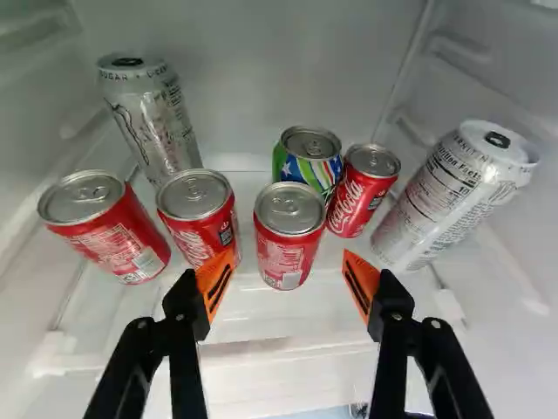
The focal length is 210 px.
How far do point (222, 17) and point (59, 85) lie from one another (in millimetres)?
168

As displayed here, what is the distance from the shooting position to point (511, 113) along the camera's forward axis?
161mm

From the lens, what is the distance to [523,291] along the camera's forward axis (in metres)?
0.160

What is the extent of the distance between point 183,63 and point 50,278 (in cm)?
25.2

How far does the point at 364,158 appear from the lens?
0.671 feet

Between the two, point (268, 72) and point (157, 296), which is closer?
point (157, 296)

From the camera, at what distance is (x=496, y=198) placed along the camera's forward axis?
14.0 centimetres

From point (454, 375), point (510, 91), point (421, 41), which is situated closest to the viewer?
point (454, 375)

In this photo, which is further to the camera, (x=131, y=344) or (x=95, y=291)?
(x=95, y=291)

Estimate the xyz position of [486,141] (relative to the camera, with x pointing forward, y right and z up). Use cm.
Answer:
(13.9, 13.6, 5.2)

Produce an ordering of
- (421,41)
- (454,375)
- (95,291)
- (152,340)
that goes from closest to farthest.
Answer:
(454,375) < (152,340) < (95,291) < (421,41)

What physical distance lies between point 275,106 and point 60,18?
8.77 inches

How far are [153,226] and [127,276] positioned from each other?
51 millimetres

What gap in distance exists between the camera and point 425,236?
182 millimetres

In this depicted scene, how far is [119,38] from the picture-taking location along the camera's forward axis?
0.211 meters

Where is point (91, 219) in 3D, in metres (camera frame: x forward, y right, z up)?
(0.139, -0.132, -0.001)

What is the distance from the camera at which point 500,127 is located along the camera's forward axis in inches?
6.02

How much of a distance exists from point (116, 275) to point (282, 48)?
0.944 feet

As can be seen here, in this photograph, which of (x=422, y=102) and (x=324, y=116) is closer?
(x=422, y=102)

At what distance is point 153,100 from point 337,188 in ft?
0.617

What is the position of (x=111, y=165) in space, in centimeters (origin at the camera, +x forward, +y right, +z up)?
(25.3, -21.6, 6.5)

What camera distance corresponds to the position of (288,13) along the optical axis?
8.26 inches

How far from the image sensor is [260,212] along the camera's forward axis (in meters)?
0.153
